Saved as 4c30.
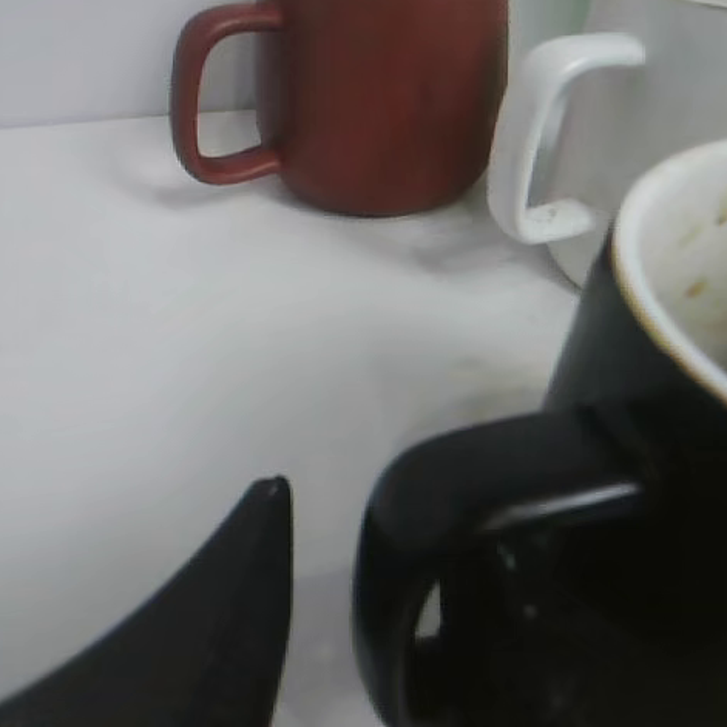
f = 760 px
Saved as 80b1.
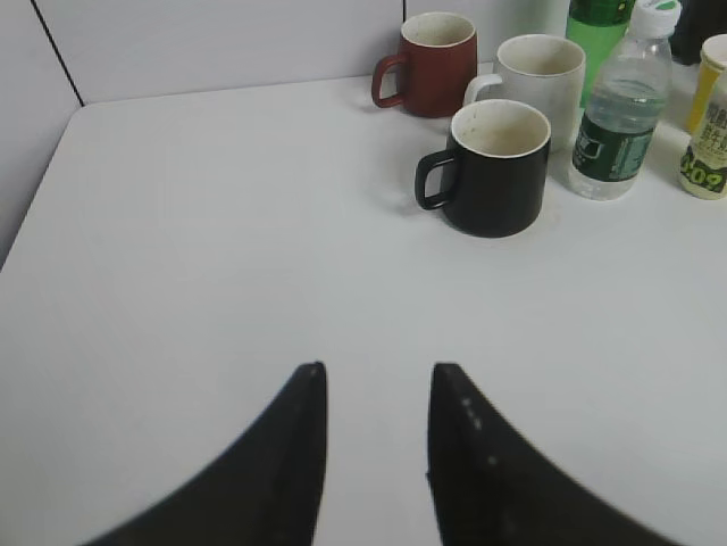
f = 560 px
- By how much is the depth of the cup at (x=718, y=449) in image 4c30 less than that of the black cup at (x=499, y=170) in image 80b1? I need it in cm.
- 36 centimetres
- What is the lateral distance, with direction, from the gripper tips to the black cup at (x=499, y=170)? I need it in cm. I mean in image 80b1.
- 10 centimetres right
